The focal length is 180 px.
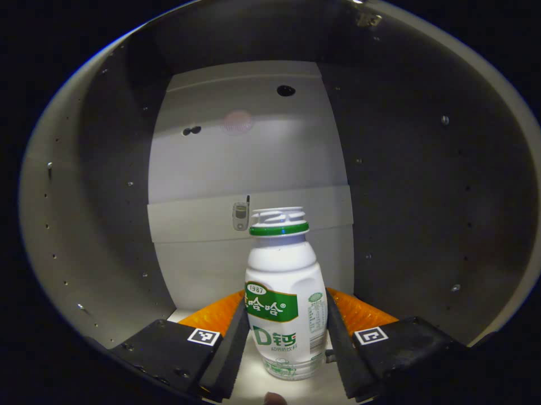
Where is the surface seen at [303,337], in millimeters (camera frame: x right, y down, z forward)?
(19, 101, 85)

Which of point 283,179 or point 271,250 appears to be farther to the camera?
point 283,179

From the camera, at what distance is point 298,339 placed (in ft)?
0.28

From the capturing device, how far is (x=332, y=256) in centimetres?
28.6

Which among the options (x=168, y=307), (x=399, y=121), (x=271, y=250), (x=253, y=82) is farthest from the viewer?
(x=253, y=82)

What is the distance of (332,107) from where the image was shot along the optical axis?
11.59 inches

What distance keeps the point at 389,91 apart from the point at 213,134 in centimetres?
28.0

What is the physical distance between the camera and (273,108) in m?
0.30

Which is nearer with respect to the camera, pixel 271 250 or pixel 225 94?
pixel 271 250

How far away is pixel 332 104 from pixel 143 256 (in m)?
0.47

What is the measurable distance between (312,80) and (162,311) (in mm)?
614

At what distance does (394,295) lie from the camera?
0.16 meters

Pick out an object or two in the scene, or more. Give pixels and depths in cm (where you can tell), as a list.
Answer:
- cabinet floor [251,383]
- white bottle [285,292]: 9.0 cm

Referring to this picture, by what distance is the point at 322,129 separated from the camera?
300 millimetres

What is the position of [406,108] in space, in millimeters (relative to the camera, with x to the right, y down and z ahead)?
(131, -109, 117)

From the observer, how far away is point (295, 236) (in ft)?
0.34

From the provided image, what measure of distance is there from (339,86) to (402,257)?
0.33 metres

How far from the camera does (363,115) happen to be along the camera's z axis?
0.20 meters
